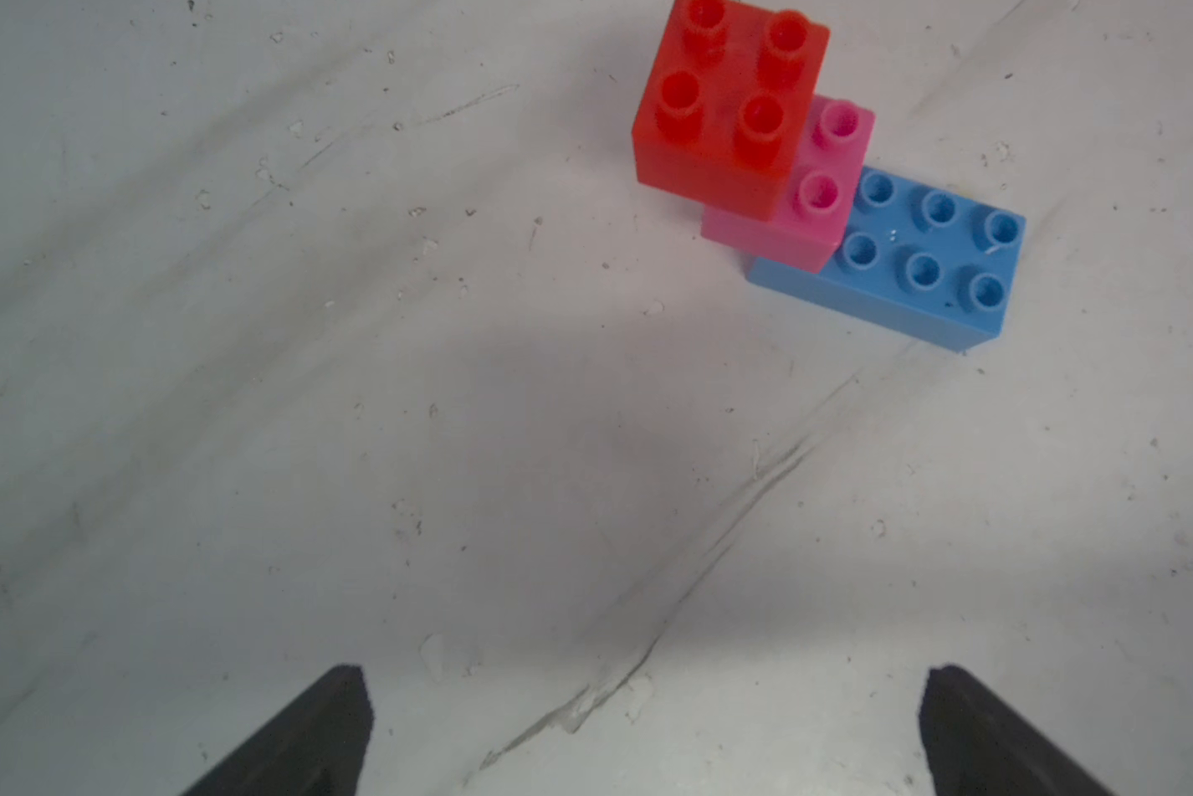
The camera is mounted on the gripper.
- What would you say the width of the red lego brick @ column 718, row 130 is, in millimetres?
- 31 mm.
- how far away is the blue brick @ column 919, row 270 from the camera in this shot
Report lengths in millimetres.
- 143 mm.
